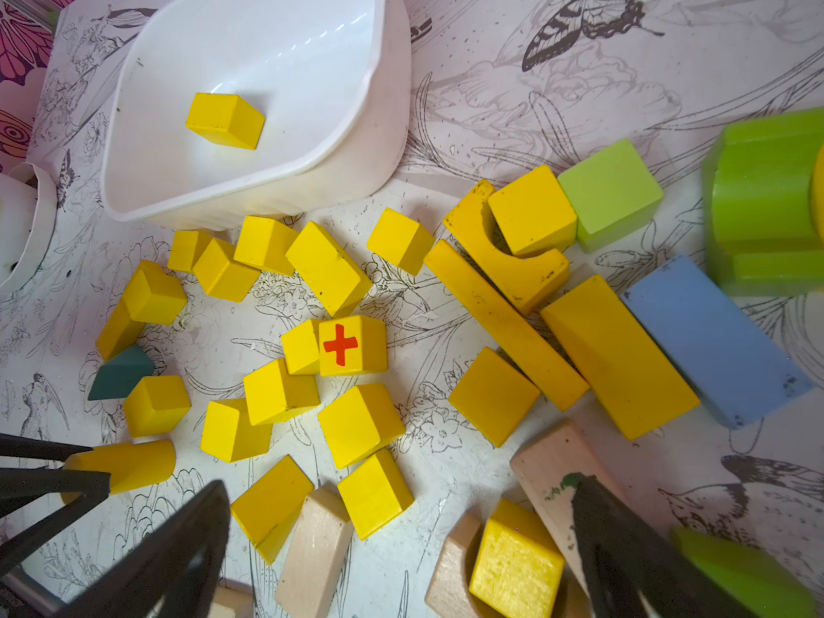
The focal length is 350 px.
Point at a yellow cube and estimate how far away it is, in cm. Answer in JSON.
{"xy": [224, 119], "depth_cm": 27.0}
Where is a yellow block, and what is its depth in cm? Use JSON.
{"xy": [640, 387], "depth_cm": 14.2}
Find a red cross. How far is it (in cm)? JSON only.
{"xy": [341, 344], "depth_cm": 19.1}
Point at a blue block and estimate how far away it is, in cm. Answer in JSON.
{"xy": [743, 374], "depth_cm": 13.0}
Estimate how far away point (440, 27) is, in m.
0.23
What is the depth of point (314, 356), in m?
0.20
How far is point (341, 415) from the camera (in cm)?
18.3
